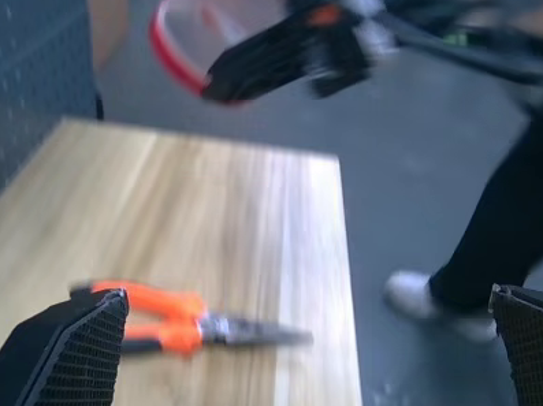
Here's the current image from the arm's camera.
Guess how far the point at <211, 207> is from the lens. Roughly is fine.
48 cm.
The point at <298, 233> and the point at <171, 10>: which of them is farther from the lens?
The point at <298, 233>.
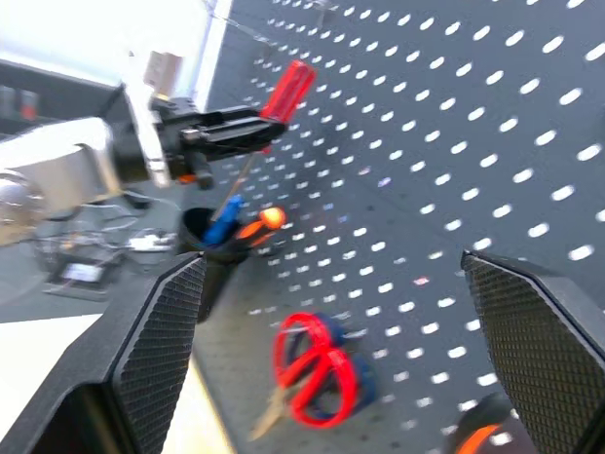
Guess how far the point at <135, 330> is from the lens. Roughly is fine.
7 cm.
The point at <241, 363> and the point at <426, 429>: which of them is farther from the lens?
The point at <241, 363>.
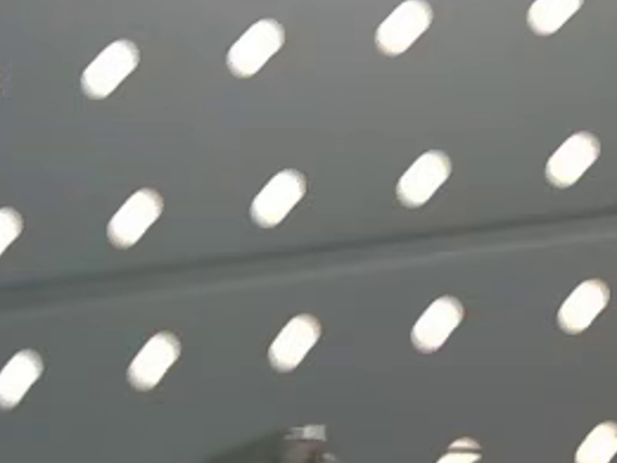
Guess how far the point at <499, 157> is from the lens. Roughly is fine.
15 cm.
